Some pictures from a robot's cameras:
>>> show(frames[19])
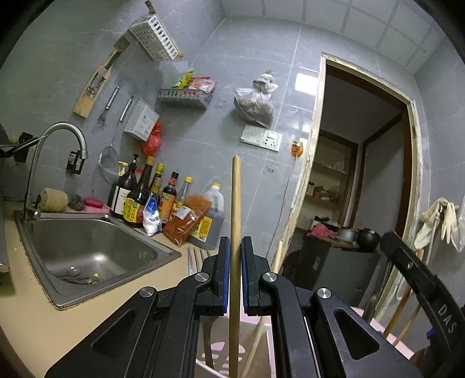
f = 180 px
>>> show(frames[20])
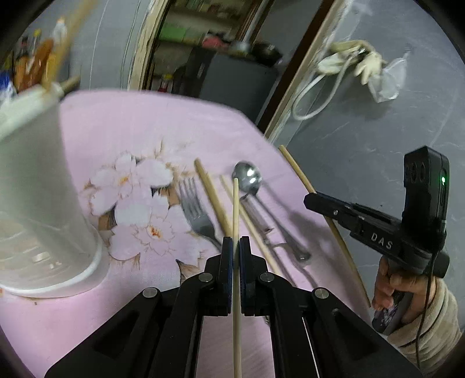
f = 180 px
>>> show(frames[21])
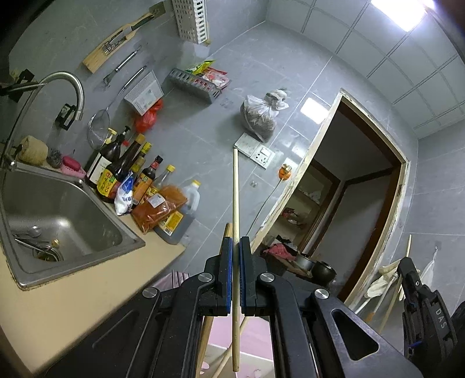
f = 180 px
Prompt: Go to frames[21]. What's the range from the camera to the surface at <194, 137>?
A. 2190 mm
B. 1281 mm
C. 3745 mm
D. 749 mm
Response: D

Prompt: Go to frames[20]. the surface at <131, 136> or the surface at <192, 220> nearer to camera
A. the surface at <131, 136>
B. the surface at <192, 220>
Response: B

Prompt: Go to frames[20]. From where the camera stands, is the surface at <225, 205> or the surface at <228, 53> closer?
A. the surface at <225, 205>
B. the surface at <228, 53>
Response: A

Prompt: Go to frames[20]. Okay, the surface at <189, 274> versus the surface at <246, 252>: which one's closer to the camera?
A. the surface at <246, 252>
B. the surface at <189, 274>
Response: A

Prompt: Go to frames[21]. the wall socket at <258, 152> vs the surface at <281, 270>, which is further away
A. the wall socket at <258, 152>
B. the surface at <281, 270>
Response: B

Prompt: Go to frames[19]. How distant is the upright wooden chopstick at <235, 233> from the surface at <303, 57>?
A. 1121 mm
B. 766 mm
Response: A

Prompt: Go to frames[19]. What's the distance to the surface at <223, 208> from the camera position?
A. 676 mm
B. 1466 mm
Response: A

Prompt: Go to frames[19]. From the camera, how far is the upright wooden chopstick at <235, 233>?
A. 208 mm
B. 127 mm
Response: B

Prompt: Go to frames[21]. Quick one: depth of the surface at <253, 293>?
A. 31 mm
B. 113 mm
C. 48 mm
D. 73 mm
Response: D

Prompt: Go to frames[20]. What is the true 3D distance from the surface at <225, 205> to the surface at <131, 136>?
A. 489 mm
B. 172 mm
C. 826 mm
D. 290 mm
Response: B

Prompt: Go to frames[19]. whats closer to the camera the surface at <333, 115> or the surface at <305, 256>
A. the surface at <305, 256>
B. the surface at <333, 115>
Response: A

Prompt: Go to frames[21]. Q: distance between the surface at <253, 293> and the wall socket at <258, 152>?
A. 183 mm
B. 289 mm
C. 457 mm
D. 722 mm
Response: D

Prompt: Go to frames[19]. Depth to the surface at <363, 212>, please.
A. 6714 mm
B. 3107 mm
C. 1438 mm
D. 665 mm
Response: C

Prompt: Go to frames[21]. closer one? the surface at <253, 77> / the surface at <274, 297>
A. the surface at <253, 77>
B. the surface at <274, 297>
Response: B

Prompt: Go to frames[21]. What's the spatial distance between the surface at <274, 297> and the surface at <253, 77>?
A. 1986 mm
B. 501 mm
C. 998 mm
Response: C

